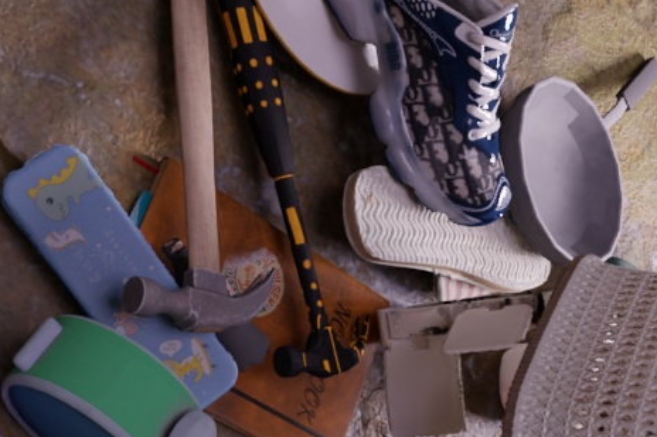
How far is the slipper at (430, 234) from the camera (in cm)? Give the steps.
Edge pixels: (343, 194), (545, 283)
Real size across the line of sight ≈ 19.2 cm
Size in pixels = √((545 − 343)² + (283 − 194)²) = 221 px
Focal length ≈ 1300 px
Distance = focal length × real size ÷ size in pixels = 1300 × 19.2 ÷ 221 = 112.9 cm
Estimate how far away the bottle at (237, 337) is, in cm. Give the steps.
Edge pixels: (171, 237), (259, 365)
Real size across the line of sight ≈ 11.4 cm
Size in pixels = √((259 − 171)² + (365 − 237)²) = 155 px
Distance = focal length × real size ÷ size in pixels = 1300 × 11.4 ÷ 155 = 95.6 cm
